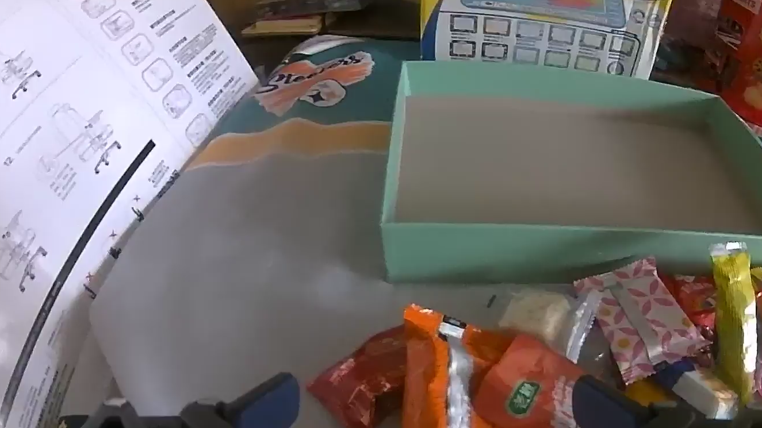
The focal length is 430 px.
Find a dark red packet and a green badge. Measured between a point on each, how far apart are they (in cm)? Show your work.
Dark red packet: at (365, 388), depth ≈ 22.9 cm
Green badge: at (523, 398), depth ≈ 20.6 cm
Offset across the image ≈ 8.3 cm
Depth offset = 22.9 - 20.6 = 2.3 cm
Total distance = √(offset across the image² + depth offset²) = √(8.3² + 2.3²) = 8.6 cm
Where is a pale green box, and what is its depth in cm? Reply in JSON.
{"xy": [596, 256], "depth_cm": 27.5}
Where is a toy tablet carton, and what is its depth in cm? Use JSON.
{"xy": [544, 15], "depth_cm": 44.1}
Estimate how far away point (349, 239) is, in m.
0.322
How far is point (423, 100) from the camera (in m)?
0.429
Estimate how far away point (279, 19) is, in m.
0.589
